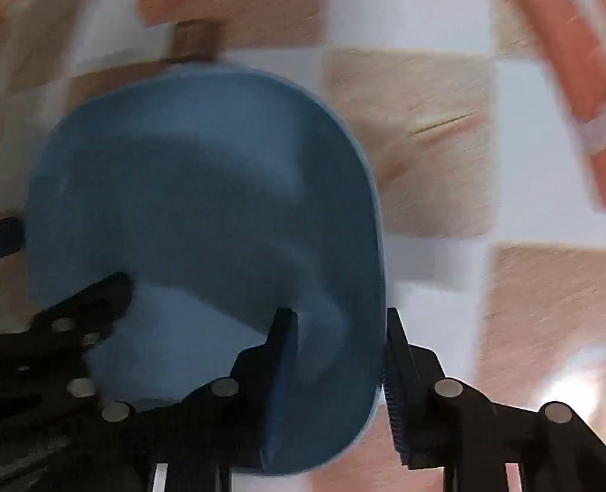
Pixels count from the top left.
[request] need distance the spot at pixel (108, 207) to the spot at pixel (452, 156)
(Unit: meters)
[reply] ~0.145 m
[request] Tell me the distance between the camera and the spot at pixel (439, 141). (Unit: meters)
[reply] ~0.126 m
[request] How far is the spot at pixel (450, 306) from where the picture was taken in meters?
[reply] ~0.135 m
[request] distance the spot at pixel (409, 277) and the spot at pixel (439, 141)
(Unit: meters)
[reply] ~0.054 m
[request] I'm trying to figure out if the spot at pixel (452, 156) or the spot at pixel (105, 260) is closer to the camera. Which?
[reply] The spot at pixel (452, 156)
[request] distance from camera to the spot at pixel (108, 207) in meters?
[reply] ~0.146 m
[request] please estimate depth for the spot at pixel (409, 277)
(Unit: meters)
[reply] ~0.137 m
